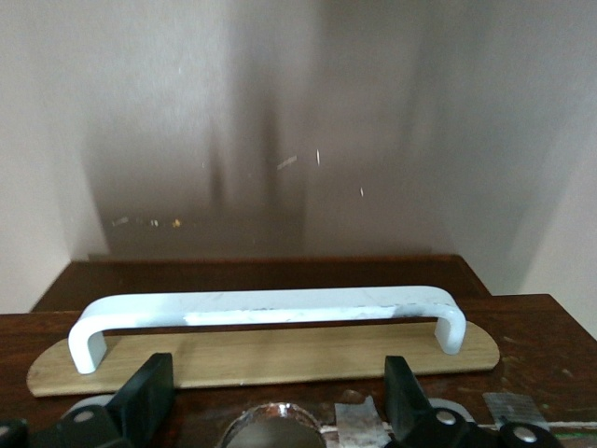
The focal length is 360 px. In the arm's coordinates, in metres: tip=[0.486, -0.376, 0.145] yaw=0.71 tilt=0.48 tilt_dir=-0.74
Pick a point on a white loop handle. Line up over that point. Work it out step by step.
White loop handle: at (270, 308)
Spot straight below the gripper: (278, 364)
Error right in the picture ≈ -0.002 m
Error up in the picture ≈ 0.035 m
Picture right, in the arm's axes = (cos(yaw), sin(yaw)) = (cos(0.71), sin(0.71)) = (0.758, 0.652)
Picture up, in the arm's axes = (-sin(yaw), cos(yaw)) = (-0.652, 0.758)
Move = error right · picture right + error up · picture up = -0.002 · (0.758, 0.652) + 0.035 · (-0.652, 0.758) = (-0.024, 0.025) m
New position = tip + move = (0.486, -0.376) + (-0.024, 0.025) = (0.462, -0.351) m
Length of the move = √((-0.024)² + 0.025²) = 0.035 m
Lined up before the move (within 0.02 m)? 0.035 ≥ 0.02, so no
